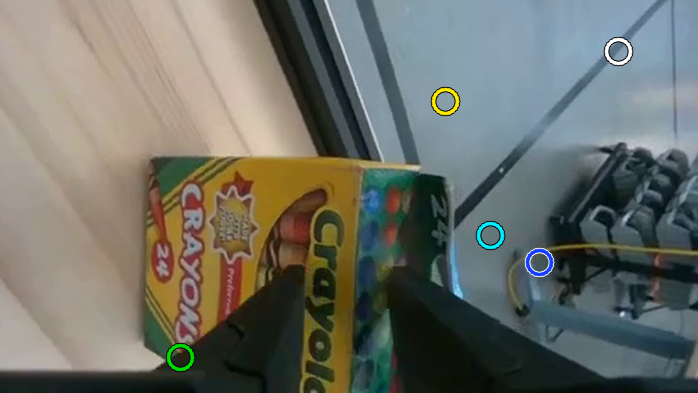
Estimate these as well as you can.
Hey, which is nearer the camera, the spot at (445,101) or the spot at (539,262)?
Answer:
the spot at (445,101)
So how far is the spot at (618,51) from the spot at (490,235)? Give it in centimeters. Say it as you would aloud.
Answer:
one hundred eighty-nine centimetres
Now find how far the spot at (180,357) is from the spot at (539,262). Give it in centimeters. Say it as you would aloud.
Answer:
two hundred fifty-seven centimetres
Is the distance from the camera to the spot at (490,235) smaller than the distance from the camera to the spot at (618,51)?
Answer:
yes
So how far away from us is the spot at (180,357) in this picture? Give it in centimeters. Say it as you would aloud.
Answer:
six centimetres
